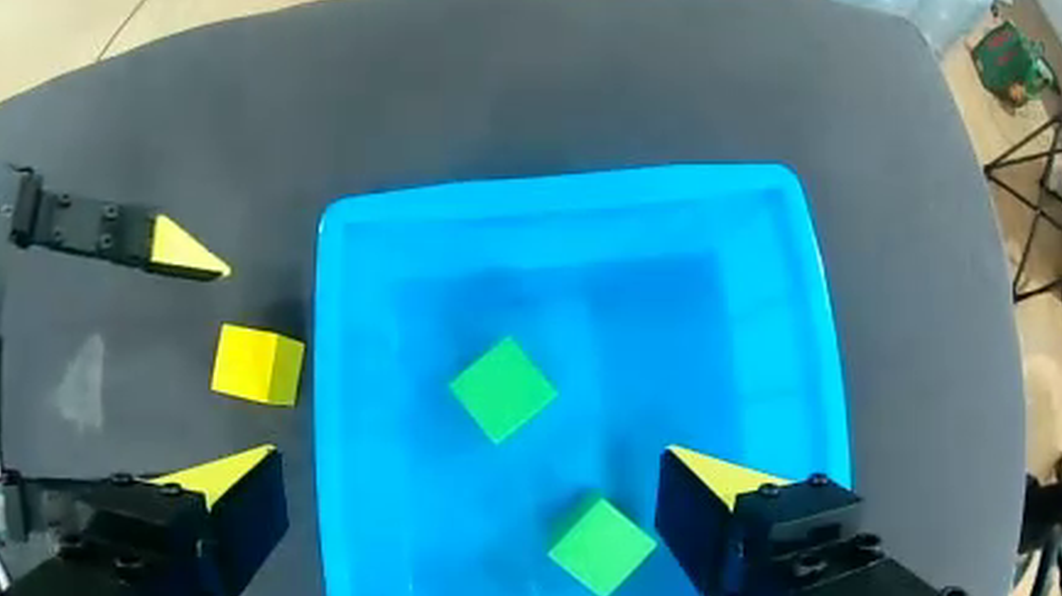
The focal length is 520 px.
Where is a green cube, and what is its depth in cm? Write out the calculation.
Pixel: (504, 388)
Edges: (471, 416), (533, 365)
Apparent size = √((533 − 471)² + (416 − 365)²) = 80 px
Real size ≈ 2.9 cm
Depth = focal length × real size / apparent size = 520 × 2.9 / 80 = 18.9 cm
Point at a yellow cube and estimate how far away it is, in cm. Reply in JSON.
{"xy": [258, 366], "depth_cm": 20.2}
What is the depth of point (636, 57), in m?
0.259
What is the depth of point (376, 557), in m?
0.163
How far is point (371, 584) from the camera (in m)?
0.153
